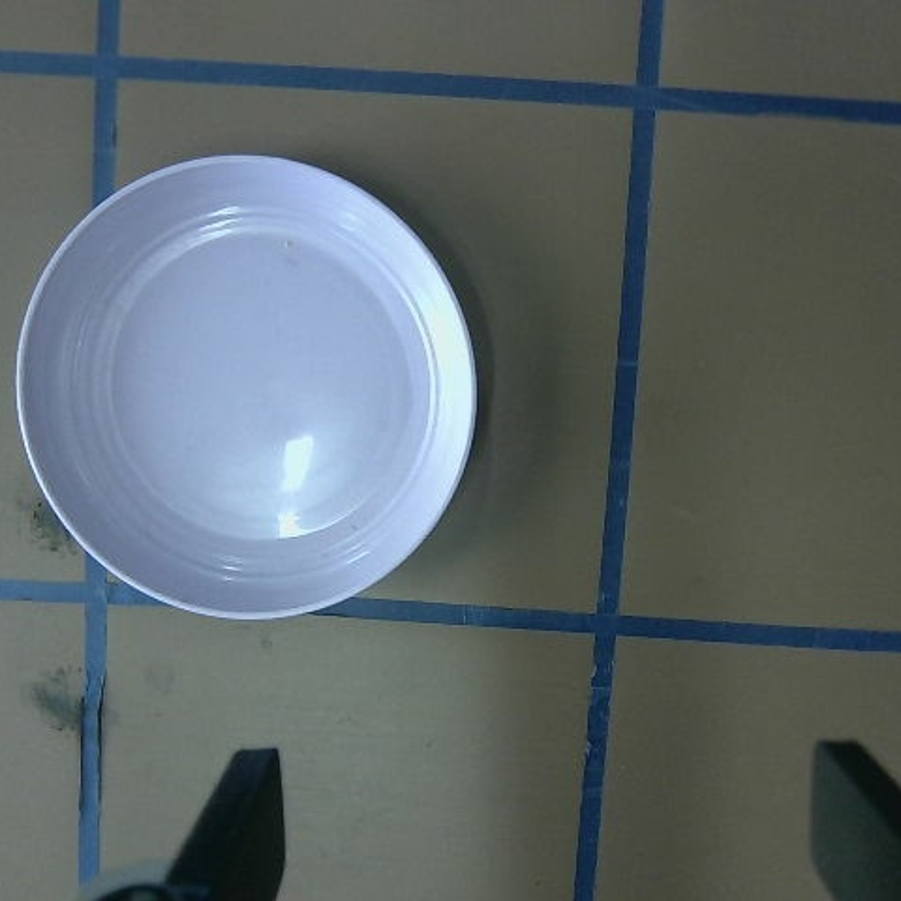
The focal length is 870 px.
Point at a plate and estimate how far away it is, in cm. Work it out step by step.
Location: (248, 376)
Edges: (245, 156), (245, 616)
Span in pixels = 616 - 156 = 460 px
True span ≈ 20.0 cm
Depth = focal length × true span / span in pixels = 870 × 20.0 / 460 = 37.8 cm
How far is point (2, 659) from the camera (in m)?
0.417
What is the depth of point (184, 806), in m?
0.422
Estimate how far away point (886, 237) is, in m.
0.393
